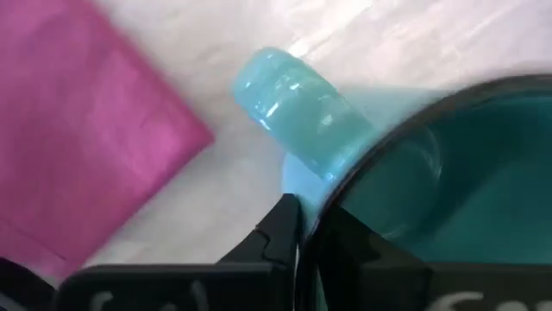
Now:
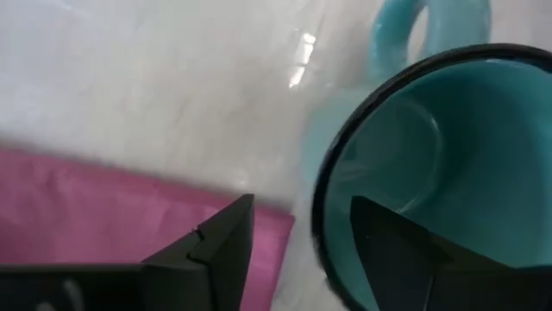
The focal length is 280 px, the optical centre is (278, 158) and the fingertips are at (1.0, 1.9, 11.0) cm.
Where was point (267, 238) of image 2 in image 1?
[166, 136]
